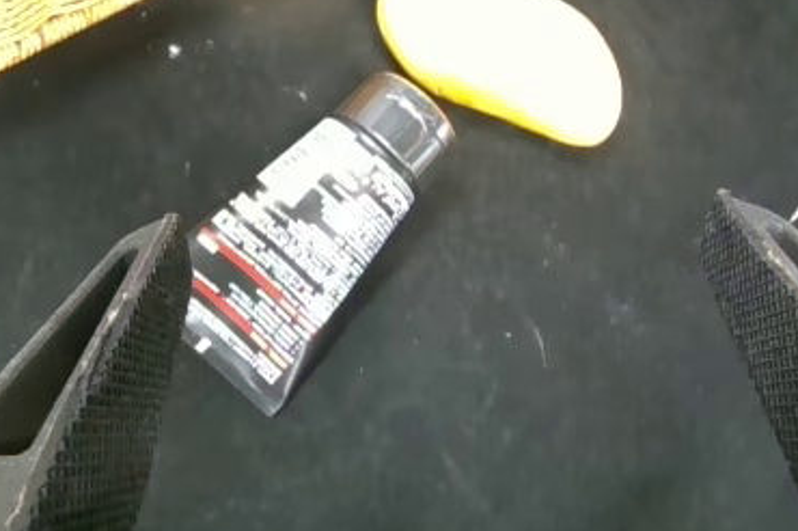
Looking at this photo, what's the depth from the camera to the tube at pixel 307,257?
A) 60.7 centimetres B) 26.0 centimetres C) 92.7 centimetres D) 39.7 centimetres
B) 26.0 centimetres
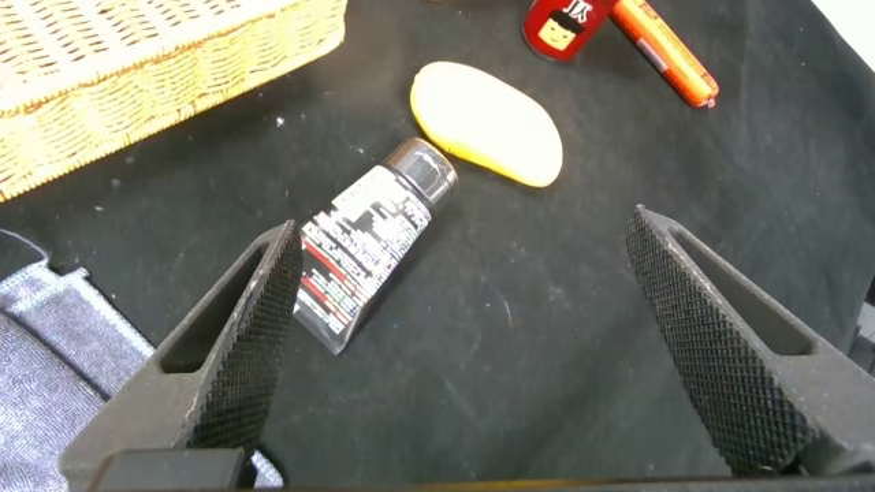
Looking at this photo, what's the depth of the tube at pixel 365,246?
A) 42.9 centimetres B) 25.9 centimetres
B) 25.9 centimetres
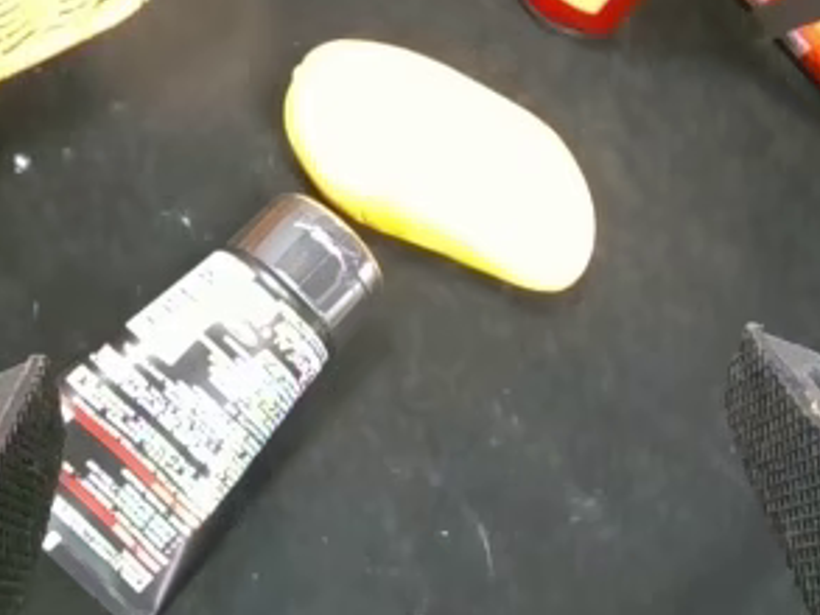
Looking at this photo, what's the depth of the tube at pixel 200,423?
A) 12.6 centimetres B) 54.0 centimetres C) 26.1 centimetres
C) 26.1 centimetres
